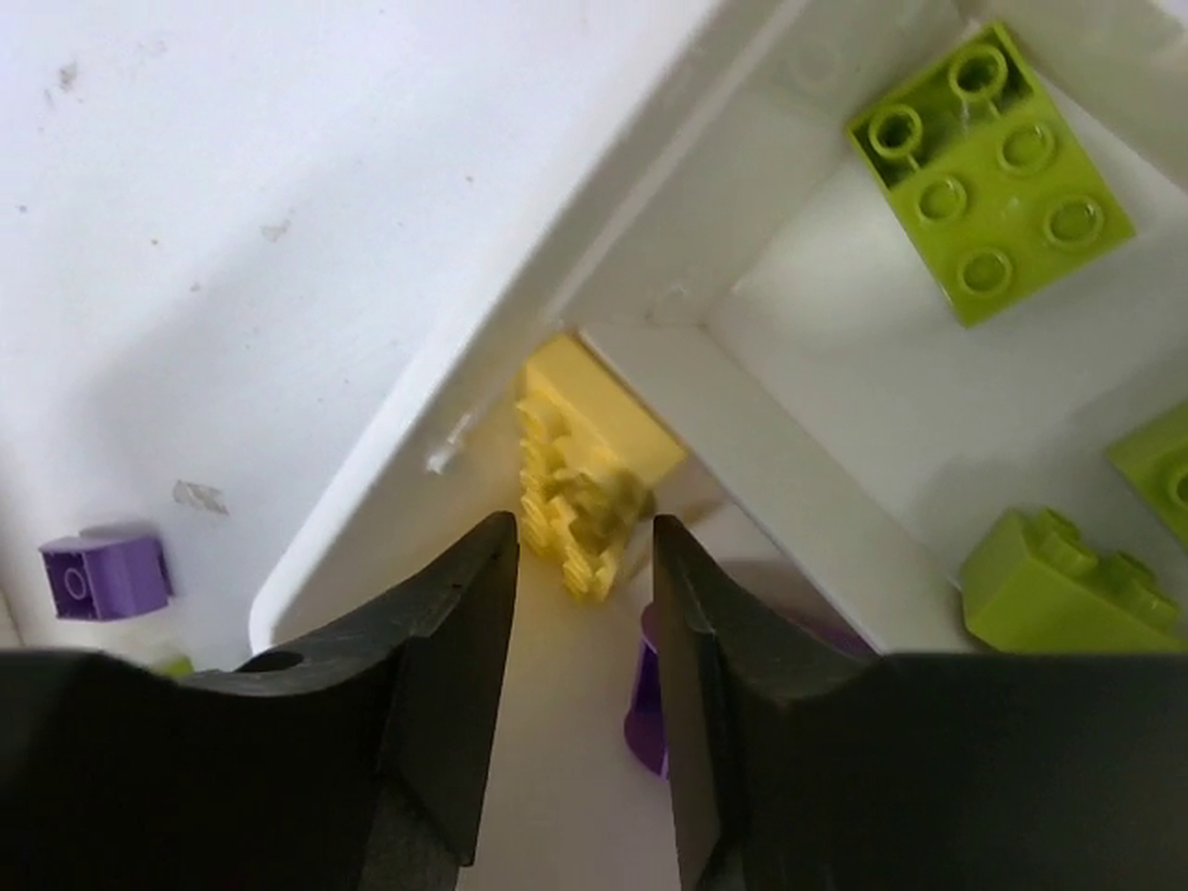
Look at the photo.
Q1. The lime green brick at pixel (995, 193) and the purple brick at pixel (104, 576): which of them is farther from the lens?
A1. the purple brick

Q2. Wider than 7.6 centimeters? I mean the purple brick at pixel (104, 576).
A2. no

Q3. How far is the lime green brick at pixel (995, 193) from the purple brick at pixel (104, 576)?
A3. 13.2 inches

